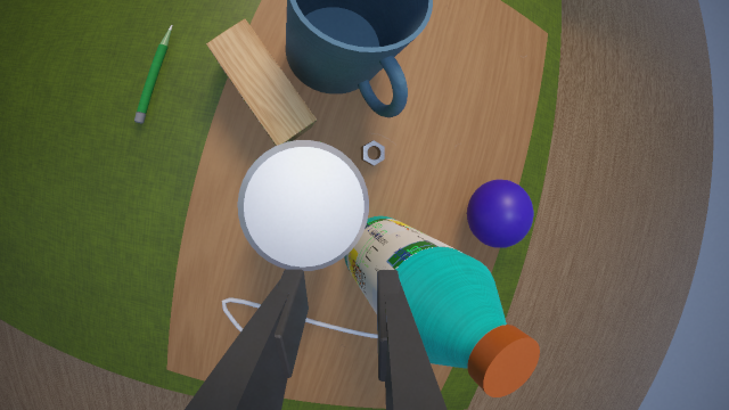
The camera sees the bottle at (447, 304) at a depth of 14.1 cm.
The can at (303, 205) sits 16.9 cm from the camera.
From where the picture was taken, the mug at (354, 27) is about 26.4 cm away.
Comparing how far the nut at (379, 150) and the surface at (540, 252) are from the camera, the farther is the surface at (540, 252).
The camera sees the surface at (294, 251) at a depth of 17.1 cm.
